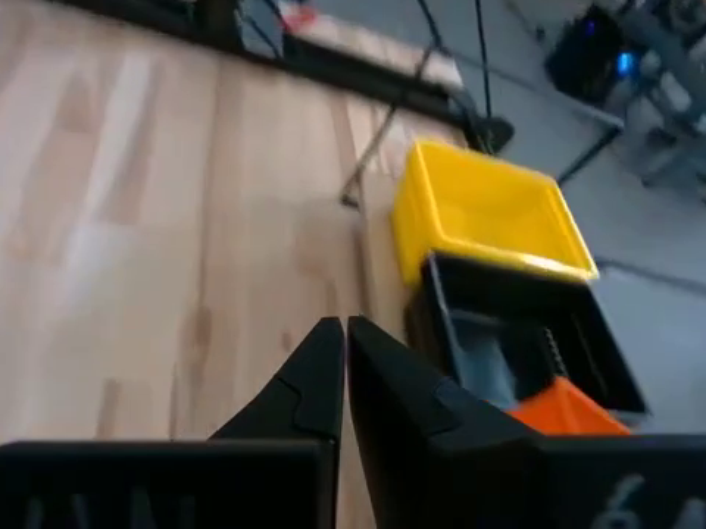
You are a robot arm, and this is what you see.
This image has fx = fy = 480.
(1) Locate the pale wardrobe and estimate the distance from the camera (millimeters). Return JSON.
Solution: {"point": null, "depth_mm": null}
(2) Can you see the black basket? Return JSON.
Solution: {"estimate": true}
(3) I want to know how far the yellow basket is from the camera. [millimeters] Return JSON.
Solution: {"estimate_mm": 468}
